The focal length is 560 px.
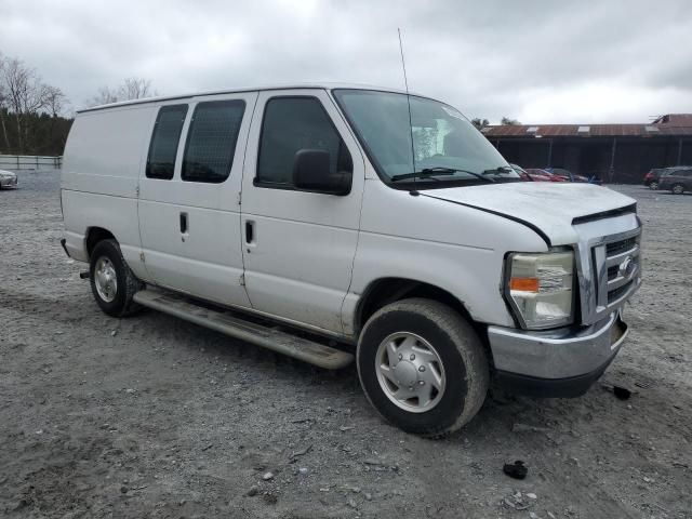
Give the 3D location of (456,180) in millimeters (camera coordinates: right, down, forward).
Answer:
(748, -536, 3750)

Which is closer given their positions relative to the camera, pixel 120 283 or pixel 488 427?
pixel 488 427

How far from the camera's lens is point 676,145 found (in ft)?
132

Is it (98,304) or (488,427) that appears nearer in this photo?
(488,427)

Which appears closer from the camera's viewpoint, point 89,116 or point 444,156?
point 444,156

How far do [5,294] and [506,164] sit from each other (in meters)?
5.86

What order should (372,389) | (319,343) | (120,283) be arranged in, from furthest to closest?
(120,283)
(319,343)
(372,389)

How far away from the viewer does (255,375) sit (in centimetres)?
443

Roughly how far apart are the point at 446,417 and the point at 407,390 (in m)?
0.29

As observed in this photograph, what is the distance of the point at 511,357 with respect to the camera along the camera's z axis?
302 centimetres

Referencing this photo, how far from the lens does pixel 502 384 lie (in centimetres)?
313

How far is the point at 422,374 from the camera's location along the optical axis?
3.37 metres

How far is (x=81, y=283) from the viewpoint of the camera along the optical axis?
7.24m

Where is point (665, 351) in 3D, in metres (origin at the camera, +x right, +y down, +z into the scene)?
(2.86, 0.83, 4.97)

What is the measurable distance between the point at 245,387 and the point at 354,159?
1912 millimetres

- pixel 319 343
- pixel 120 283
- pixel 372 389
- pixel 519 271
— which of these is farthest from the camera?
pixel 120 283

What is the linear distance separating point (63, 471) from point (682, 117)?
5627 centimetres

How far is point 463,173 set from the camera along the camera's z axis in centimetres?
388

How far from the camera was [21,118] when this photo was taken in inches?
2194

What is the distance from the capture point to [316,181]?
3484 millimetres

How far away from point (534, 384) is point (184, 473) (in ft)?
6.52

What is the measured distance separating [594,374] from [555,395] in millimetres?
281

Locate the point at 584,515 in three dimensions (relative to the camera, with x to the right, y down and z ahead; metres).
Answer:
(1.20, 1.28, 2.79)
